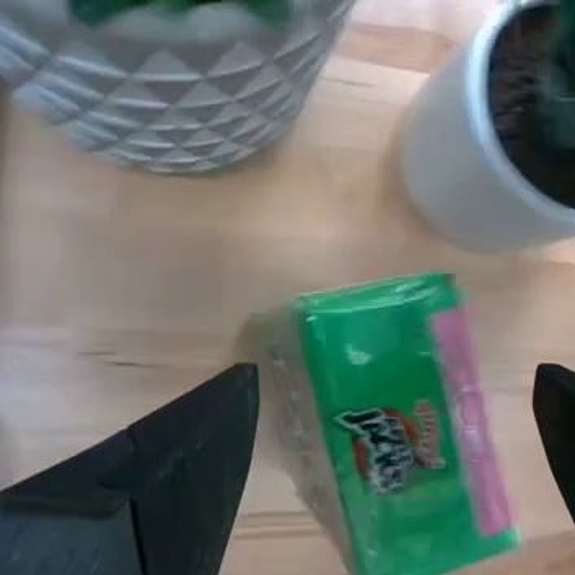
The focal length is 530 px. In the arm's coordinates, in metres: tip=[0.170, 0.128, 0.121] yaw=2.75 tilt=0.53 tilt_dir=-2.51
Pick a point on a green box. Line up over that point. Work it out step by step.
Green box: at (399, 432)
Going straight down, the gripper lands at: (382, 385)
Error right in the picture ≈ 0.005 m
Error up in the picture ≈ -0.011 m
Picture right, in the arm's axes = (cos(yaw), sin(yaw)) = (cos(2.75), sin(2.75)) = (-0.924, 0.382)
Picture up, in the arm's axes = (-sin(yaw), cos(yaw)) = (-0.382, -0.924)
Move = error right · picture right + error up · picture up = 0.005 · (-0.924, 0.382) + (-0.011) · (-0.382, -0.924) = (0.000, 0.012) m
New position = tip + move = (0.170, 0.128) + (0.000, 0.012) = (0.170, 0.140) m
Distance to move = √(0.000² + 0.012²) = 0.012 m
Lined up before the move (within 0.02 m)? 0.012 < 0.02, so yes
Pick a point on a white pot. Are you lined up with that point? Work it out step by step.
White pot: at (515, 155)
Going straight down, the gripper lands at: (382, 385)
Error right in the picture ≈ 0.072 m
Error up in the picture ≈ 0.080 m
Picture right, in the arm's axes = (cos(yaw), sin(yaw)) = (cos(2.75), sin(2.75)) = (-0.924, 0.382)
Picture up, in the arm's axes = (-sin(yaw), cos(yaw)) = (-0.382, -0.924)
Move = error right · picture right + error up · picture up = 0.072 · (-0.924, 0.382) + 0.080 · (-0.382, -0.924) = (-0.097, -0.046) m
New position = tip + move = (0.170, 0.128) + (-0.097, -0.046) = (0.073, 0.082) m
Distance to move = √((-0.097)² + (-0.046)²) = 0.107 m
Lined up (within 0.02 m)? 0.107 ≥ 0.02, so no
